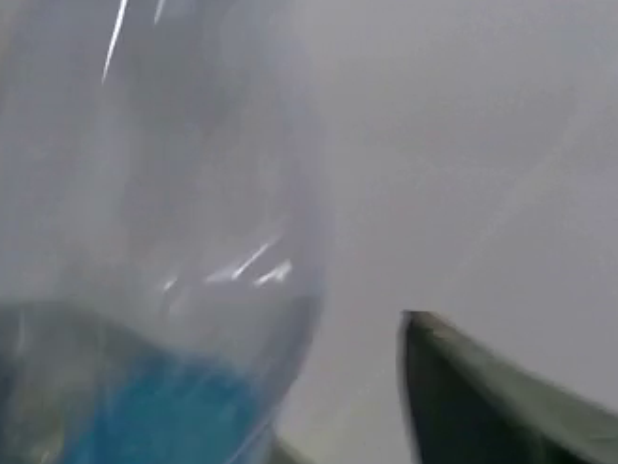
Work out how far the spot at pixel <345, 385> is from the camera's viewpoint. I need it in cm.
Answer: 63.9 cm
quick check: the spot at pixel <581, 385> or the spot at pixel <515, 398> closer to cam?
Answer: The spot at pixel <515, 398>
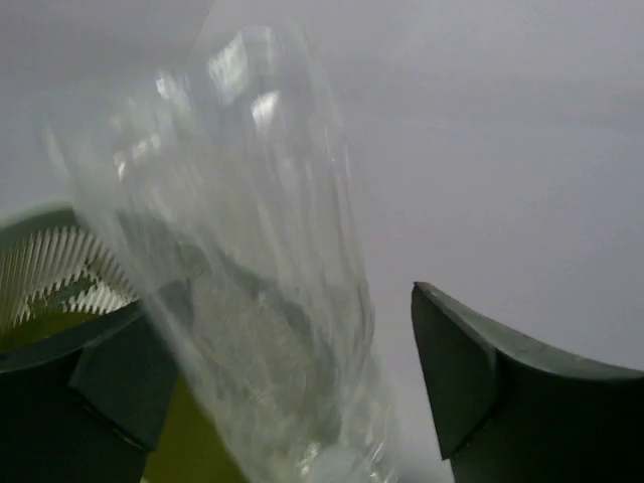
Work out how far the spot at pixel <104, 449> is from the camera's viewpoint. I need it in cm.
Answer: 9.0 cm
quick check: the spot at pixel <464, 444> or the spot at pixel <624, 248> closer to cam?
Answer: The spot at pixel <464, 444>
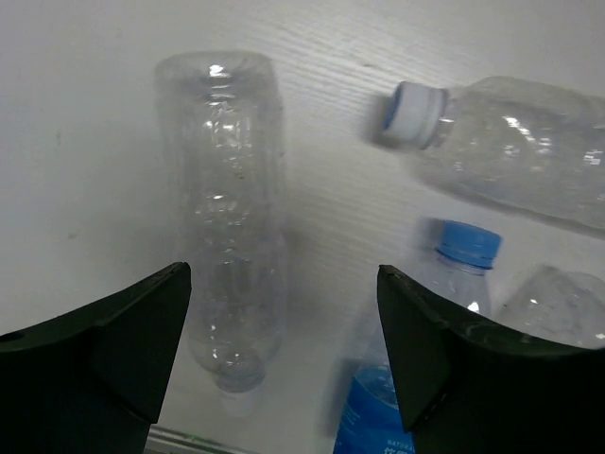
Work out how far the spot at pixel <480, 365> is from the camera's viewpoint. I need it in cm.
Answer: 6.5 cm
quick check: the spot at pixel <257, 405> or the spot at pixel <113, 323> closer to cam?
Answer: The spot at pixel <113, 323>
